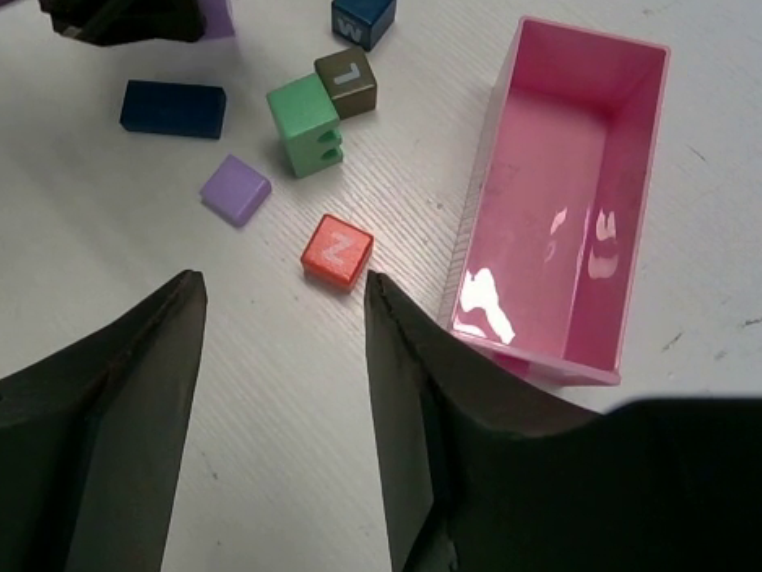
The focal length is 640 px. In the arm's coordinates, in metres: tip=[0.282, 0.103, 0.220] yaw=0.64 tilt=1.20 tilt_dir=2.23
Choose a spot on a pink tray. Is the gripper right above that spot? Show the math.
Pink tray: at (540, 285)
Where the gripper would land: (319, 366)
Offset right in the image ~ 0.121 m
Offset up in the image ~ 0.043 m
Image right, in the arm's axes = (cos(yaw), sin(yaw)) = (cos(0.64), sin(0.64)) = (0.802, 0.597)
Image up, in the arm's axes = (-sin(yaw), cos(yaw)) = (-0.597, 0.802)
Move = offset right * image right + offset up * image up = 0.121 * (0.802, 0.597) + 0.043 * (-0.597, 0.802) = (0.071, 0.107) m
Target = tip + move = (0.282, 0.103) + (0.071, 0.107) = (0.353, 0.210) m
Distance to move = sqrt(0.071**2 + 0.107**2) = 0.128 m
Lined up (within 0.02 m)? 0.128 >= 0.02, so no
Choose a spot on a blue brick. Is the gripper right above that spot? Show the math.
Blue brick: at (366, 4)
Where the gripper would land: (319, 366)
Offset right in the image ~ 0.029 m
Offset up in the image ~ 0.205 m
Image right, in the arm's axes = (cos(yaw), sin(yaw)) = (cos(0.64), sin(0.64)) = (0.802, 0.597)
Image up, in the arm's axes = (-sin(yaw), cos(yaw)) = (-0.597, 0.802)
Move = offset right * image right + offset up * image up = 0.029 * (0.802, 0.597) + 0.205 * (-0.597, 0.802) = (-0.099, 0.182) m
Target = tip + move = (0.282, 0.103) + (-0.099, 0.182) = (0.183, 0.285) m
Distance to move = sqrt((-0.099)**2 + 0.182**2) = 0.207 m
Lined up (within 0.02 m)? 0.207 >= 0.02, so no
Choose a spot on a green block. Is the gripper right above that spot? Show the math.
Green block: at (304, 114)
Where the gripper would land: (319, 366)
Offset right in the image ~ -0.005 m
Offset up in the image ~ 0.120 m
Image right, in the arm's axes = (cos(yaw), sin(yaw)) = (cos(0.64), sin(0.64)) = (0.802, 0.597)
Image up, in the arm's axes = (-sin(yaw), cos(yaw)) = (-0.597, 0.802)
Move = offset right * image right + offset up * image up = -0.005 * (0.802, 0.597) + 0.120 * (-0.597, 0.802) = (-0.076, 0.093) m
Target = tip + move = (0.282, 0.103) + (-0.076, 0.093) = (0.206, 0.196) m
Distance to move = sqrt((-0.076)**2 + 0.093**2) = 0.120 m
Lined up (within 0.02 m)? 0.120 >= 0.02, so no
